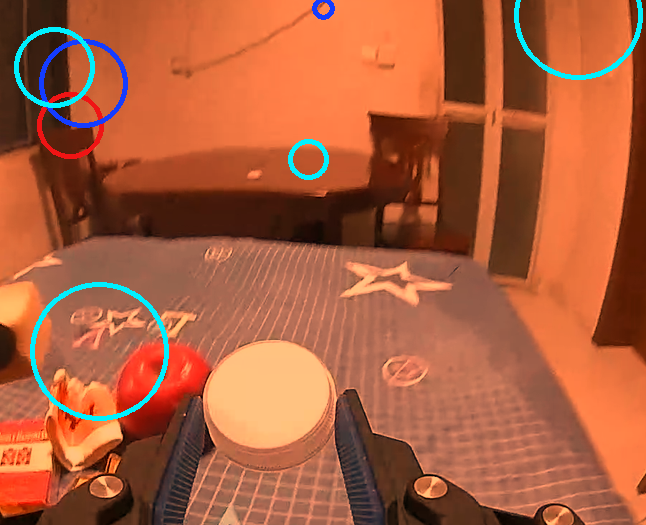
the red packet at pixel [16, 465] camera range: 20.6 cm
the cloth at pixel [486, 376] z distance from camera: 37.0 cm
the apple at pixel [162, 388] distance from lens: 26.0 cm
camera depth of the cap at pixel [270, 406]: 11.7 cm
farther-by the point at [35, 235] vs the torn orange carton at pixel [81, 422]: 144.4 cm
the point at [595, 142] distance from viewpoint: 195.2 cm
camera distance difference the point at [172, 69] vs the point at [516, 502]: 190.7 cm
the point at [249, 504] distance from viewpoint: 23.3 cm
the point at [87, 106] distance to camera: 214.8 cm
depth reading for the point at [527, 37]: 206.3 cm
